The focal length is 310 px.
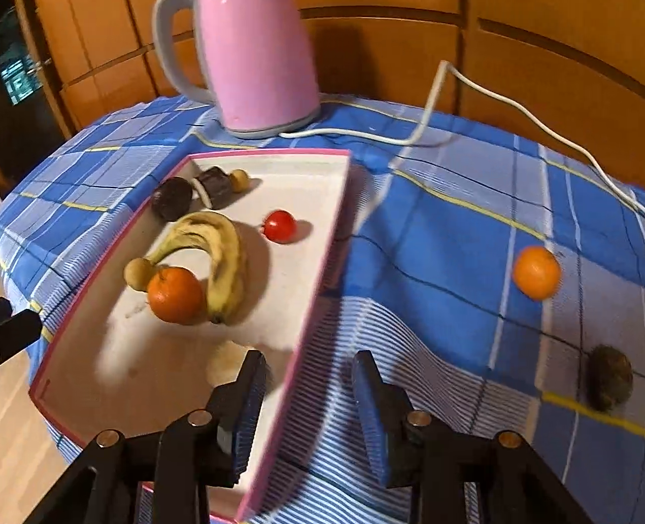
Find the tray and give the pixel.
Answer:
(315, 276)

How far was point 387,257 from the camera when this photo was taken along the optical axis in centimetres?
22.5

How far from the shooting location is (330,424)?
0.498 ft

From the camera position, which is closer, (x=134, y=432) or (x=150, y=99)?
(x=134, y=432)

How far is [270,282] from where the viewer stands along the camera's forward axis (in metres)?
0.223

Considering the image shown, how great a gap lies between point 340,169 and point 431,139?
15.2 centimetres

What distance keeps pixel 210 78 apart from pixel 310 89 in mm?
132

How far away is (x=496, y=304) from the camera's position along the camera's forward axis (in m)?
0.203

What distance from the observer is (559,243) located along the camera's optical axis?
236 mm

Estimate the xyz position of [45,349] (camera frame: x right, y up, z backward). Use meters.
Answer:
(-0.209, -0.064, -0.160)

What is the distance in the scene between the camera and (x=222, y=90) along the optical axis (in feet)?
1.124

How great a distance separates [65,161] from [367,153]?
70.4 cm

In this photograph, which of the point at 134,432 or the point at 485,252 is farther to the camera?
the point at 485,252

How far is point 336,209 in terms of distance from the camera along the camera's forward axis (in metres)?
0.223

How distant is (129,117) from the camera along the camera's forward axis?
624 millimetres

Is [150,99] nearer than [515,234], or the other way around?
[515,234]

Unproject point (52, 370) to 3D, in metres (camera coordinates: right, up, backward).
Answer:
(-0.206, -0.080, -0.160)

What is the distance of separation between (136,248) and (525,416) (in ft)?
1.106
